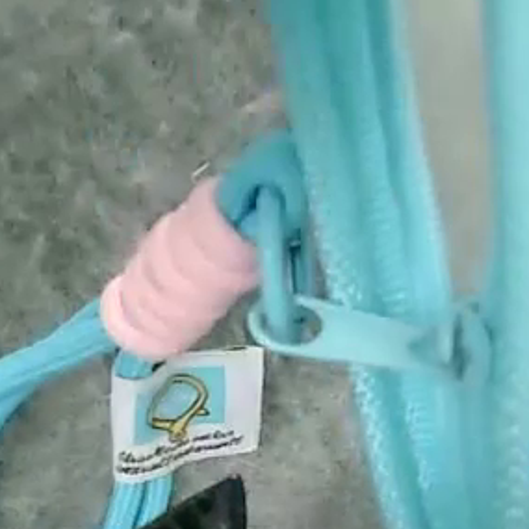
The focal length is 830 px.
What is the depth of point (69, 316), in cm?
16.8
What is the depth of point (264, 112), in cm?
17.3
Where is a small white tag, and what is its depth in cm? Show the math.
Pixel: (192, 412)
Edges: (111, 432), (260, 391)
Size in pixels = √((260 - 111)² + (432 - 391)²) = 155 px
True size ≈ 3.2 cm
Depth = focal length × true size / size in pixels = 830 × 3.2 / 155 = 17.1 cm
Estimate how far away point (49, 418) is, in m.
0.169
